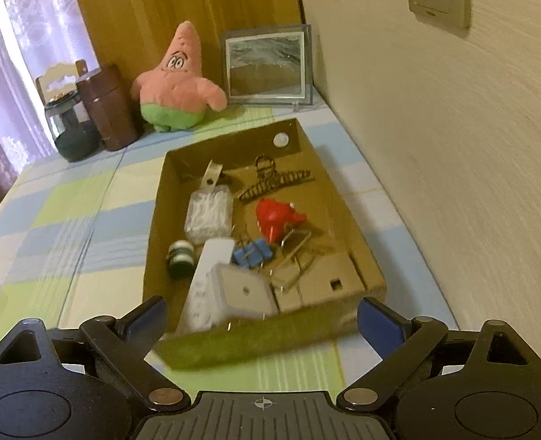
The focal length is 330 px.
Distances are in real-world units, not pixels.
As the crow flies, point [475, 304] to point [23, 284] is 61.3 cm.
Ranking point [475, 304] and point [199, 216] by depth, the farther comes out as point [199, 216].
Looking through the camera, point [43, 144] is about 156.2 cm away.
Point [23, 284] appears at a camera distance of 42.9 cm.
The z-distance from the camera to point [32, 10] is 109.7 cm.
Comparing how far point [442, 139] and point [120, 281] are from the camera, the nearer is point [442, 139].
